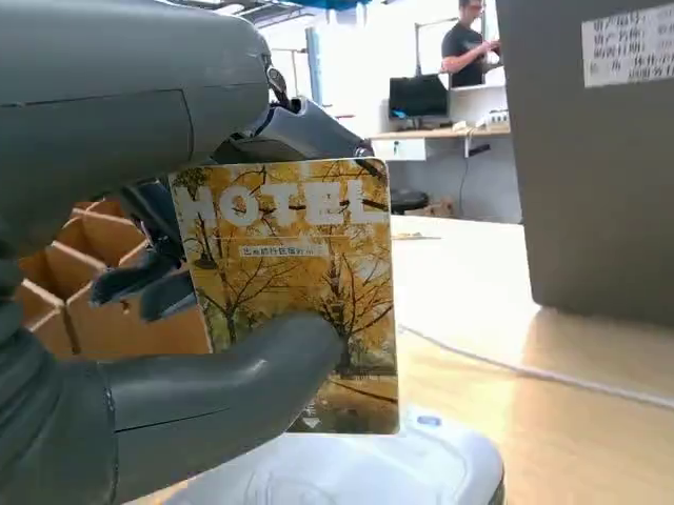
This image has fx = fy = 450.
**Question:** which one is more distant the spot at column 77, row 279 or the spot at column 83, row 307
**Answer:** The farther one is the spot at column 77, row 279.

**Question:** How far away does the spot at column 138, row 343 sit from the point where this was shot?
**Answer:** The spot at column 138, row 343 sits about 8 inches away.

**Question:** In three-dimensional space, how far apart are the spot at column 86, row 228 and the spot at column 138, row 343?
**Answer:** 4 inches or so.

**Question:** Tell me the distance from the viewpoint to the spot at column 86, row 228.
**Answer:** It's about 11 inches away.

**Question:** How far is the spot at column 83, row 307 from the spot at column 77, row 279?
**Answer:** About 3 inches apart.

